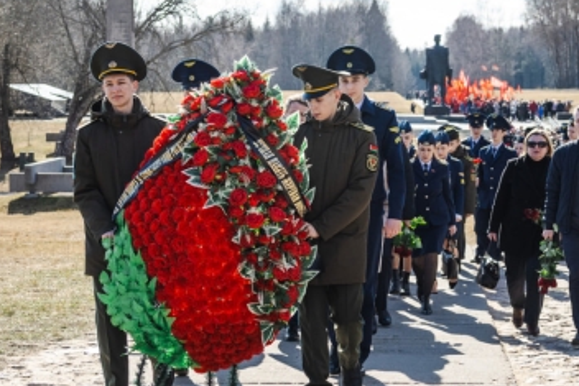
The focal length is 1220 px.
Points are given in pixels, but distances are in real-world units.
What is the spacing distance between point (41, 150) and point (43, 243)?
42776mm

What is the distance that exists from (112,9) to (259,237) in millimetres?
13305

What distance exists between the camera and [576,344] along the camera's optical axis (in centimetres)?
999

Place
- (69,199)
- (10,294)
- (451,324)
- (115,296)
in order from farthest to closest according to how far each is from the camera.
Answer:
(69,199)
(10,294)
(451,324)
(115,296)

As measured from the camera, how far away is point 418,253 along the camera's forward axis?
12.3m

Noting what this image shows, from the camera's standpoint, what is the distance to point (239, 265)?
22.0 ft

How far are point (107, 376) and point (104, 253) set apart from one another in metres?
0.74

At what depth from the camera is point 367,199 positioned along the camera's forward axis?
7281 millimetres

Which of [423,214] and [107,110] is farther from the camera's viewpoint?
[423,214]

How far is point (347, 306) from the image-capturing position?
736 cm

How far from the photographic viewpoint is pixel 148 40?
2049 inches

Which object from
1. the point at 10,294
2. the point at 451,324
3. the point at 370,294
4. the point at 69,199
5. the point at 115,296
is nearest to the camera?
the point at 115,296

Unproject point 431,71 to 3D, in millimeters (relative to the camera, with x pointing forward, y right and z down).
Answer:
(75150, 8774, -7506)

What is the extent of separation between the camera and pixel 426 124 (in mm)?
68905

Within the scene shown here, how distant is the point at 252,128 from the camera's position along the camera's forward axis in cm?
692

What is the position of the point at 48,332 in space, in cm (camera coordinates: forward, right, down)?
(1085, -212, 123)

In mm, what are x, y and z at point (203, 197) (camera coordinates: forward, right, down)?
(6733, -473, 28)

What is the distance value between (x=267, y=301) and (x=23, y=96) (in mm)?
65500

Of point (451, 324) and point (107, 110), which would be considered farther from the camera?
point (451, 324)

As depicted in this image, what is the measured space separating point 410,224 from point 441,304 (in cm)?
124

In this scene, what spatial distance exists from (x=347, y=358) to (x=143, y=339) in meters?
1.37

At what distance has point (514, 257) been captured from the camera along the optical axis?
1064cm

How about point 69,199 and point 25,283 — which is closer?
point 25,283
